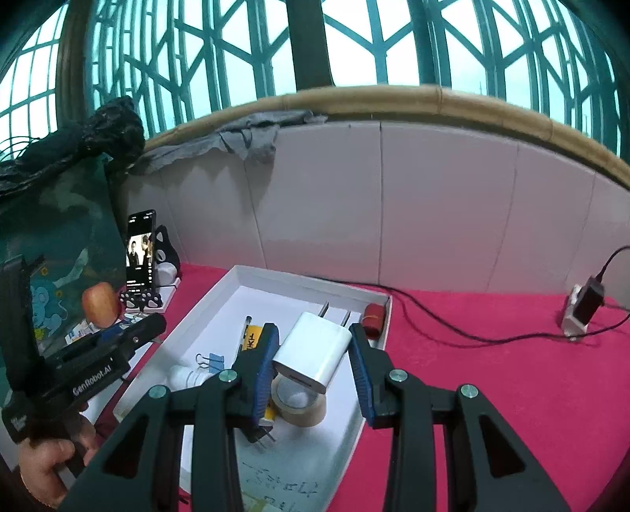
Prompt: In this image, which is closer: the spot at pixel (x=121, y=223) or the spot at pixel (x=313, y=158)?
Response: the spot at pixel (x=313, y=158)

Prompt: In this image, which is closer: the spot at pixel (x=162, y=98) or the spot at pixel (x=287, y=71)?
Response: the spot at pixel (x=287, y=71)

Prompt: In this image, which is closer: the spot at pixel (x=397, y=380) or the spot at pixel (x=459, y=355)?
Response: the spot at pixel (x=397, y=380)

